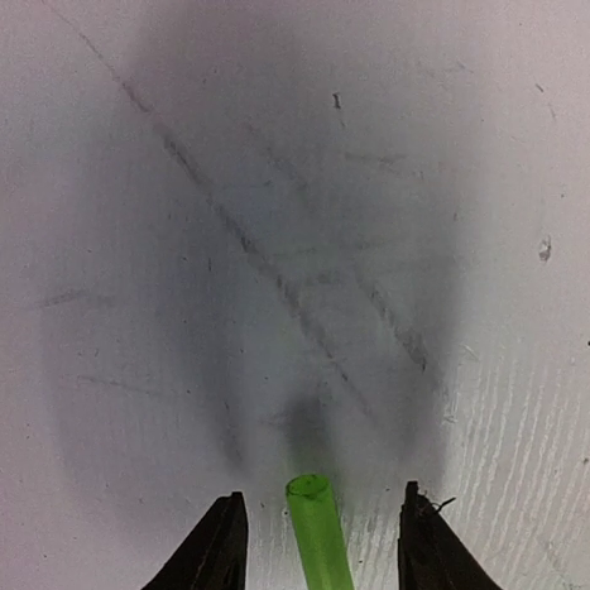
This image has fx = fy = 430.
> vertical offset of the small green plastic cap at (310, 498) from the tool axis in the tool frame (centimetres)?
Up 0.4 cm.
> depth from camera for the small green plastic cap
(Unit: centimetres)
9.4 cm.
> How big is the sideways gap from the hand to the small green plastic cap, and which way (centimetres)?
Left 0.4 cm.
